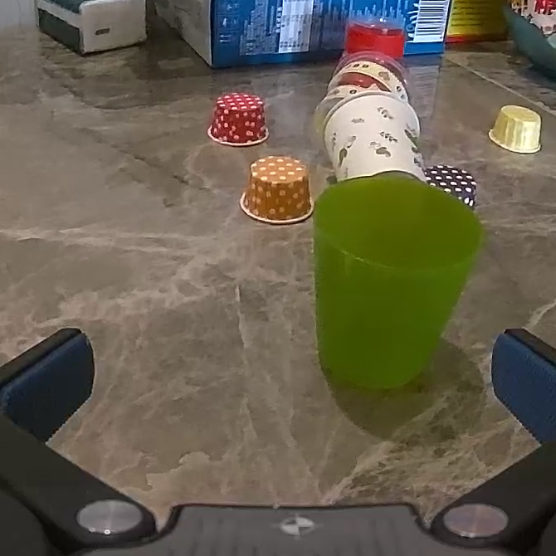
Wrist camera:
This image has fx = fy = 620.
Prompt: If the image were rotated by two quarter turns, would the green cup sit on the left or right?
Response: Left.

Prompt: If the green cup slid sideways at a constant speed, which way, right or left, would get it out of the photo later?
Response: Left.

